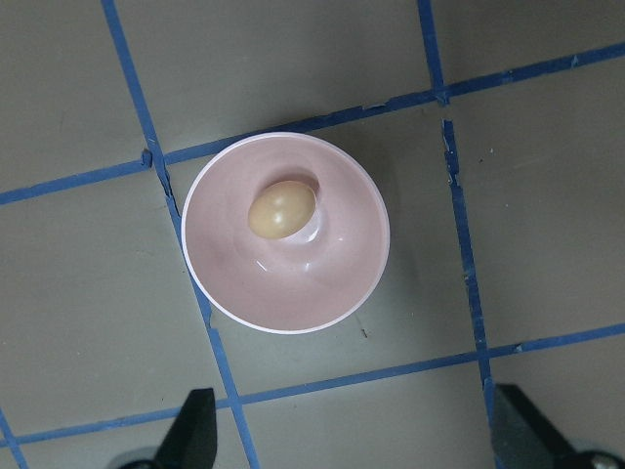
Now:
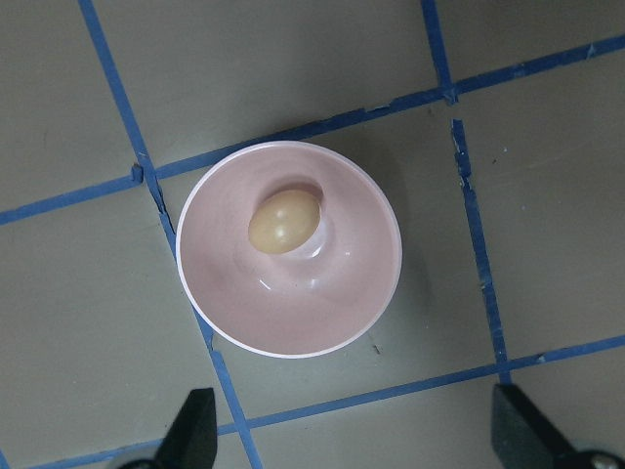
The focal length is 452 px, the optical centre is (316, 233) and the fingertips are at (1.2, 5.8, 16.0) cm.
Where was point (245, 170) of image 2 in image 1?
[247, 159]
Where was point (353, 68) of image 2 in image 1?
[352, 68]
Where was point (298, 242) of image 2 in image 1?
[294, 228]
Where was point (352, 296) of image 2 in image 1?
[342, 280]
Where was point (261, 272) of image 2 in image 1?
[259, 254]
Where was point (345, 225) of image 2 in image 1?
[338, 214]
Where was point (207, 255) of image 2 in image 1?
[209, 237]
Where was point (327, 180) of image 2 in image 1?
[323, 171]
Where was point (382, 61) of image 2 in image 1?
[380, 62]
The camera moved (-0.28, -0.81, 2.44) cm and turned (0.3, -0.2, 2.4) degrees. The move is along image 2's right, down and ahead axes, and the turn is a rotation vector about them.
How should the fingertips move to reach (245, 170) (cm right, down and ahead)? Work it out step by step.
Match in image 1: (247, 159)
Lens distortion: small
Corrected for the turn = (247, 159) rotated by (-0.3, 0.2, -2.4) degrees = (246, 164)
Disparity in y = 164 - 170 = -6 px, too small to triangulate
Estimated depth ~ 31.5 cm
Right of the camera = (x - centre x) * depth / focal length = (245 - 316) * 31.5 / 452 = -4.9 cm
Down from the camera = (y - centre y) * depth / focal length = (170 - 233) * 31.5 / 452 = -4.4 cm
From the fingertips = (right, down, depth) - fingertips = (-4.9, -4.4, 31.5) - (1.2, 5.8, 16.0) = (-6.1, -10.2, 15.5) cm
Would the fingertips close on that exact spot? no
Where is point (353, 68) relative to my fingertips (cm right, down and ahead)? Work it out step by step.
Match in image 1: (352, 68)
Lens distortion: small
Corrected for the turn = (352, 68) rotated by (-0.3, 0.2, -2.4) degrees = (347, 69)
Disparity in x = 347 - 353 = -6 px, too small to triangulate
Estimated depth ~ 33.1 cm
Right of the camera = (x - centre x) * depth / focal length = (353 - 316) * 33.1 / 452 = 2.7 cm
Down from the camera = (y - centre y) * depth / focal length = (68 - 233) * 33.1 / 452 = -12.1 cm
From the fingertips = (right, down, depth) - fingertips = (2.7, -12.1, 33.1) - (1.2, 5.8, 16.0) = (1.5, -17.9, 17.1) cm
Would the fingertips close on that exact spot? no
